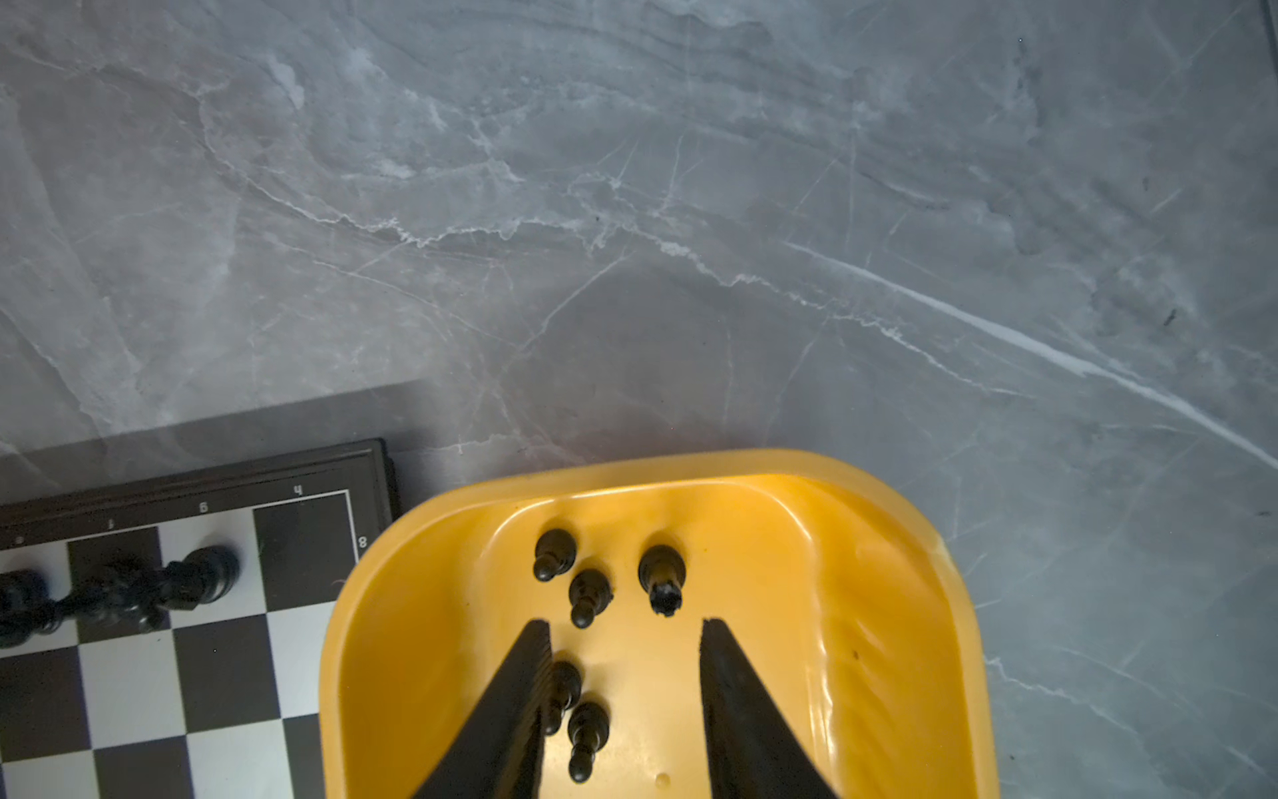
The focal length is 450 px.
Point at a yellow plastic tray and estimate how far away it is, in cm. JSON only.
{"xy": [819, 561], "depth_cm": 16.6}
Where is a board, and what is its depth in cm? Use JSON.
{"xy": [180, 711], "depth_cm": 16.1}
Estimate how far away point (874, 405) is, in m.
0.17
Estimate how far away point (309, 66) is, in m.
0.18
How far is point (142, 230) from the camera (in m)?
0.18
